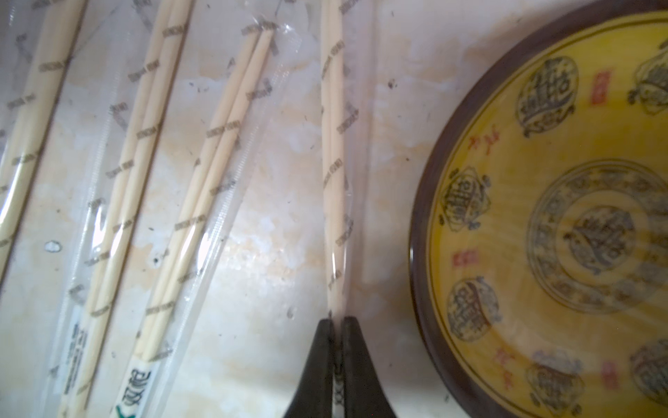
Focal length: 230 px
Can you tell how far the spot at pixel (368, 85) is from the camera?
Around 3.7 inches

Less than 2 inches from the camera: is that where the spot at pixel (311, 255) is? Yes or no?
No

Now find how far the spot at pixel (67, 87) is from the spot at pixel (407, 33).
Around 5.7 inches

Estimate the distance that separates the spot at pixel (559, 185) and the spot at pixel (311, 255).
Around 4.0 inches

Quick check: how far is the spot at pixel (368, 85) from the spot at pixel (404, 203)?
Around 1.9 inches

Need depth of the spot at pixel (67, 87) from the camera.
Around 3.9 inches

What's the distance from my viewpoint to the spot at pixel (407, 33)?
Around 3.7 inches

What is the depth value of the spot at pixel (404, 203)?
Around 3.8 inches

